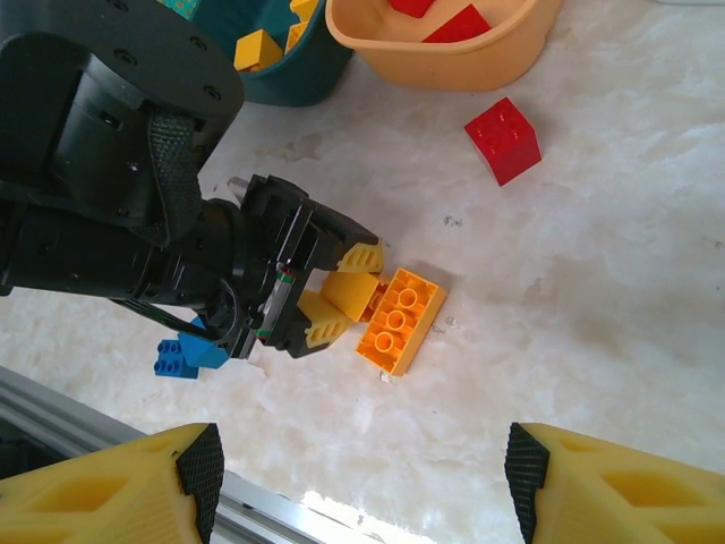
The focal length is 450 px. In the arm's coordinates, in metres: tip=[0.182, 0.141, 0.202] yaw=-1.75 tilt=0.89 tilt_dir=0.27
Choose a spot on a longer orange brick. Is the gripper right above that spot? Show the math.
Longer orange brick: pixel (399, 321)
Where the gripper would land: (522, 431)
Gap right in the picture ≈ -0.070 m
Gap up in the picture ≈ 0.070 m
Picture right, in the arm's axes = (cos(yaw), sin(yaw)) = (cos(-1.75), sin(-1.75)) = (-0.178, -0.984)
Picture up, in the arm's axes = (-sin(yaw), cos(yaw)) = (0.984, -0.178)
Move = gap right * picture right + gap up * picture up = -0.070 * (-0.178, -0.984) + 0.070 * (0.984, -0.178) = (0.081, 0.056) m
Goal = tip + move = (0.182, 0.141) + (0.081, 0.056) = (0.263, 0.197) m
Length of the move = sqrt(0.081^2 + 0.056^2) = 0.098 m
Lined up (within 0.02 m)? 0.098 >= 0.02, so no
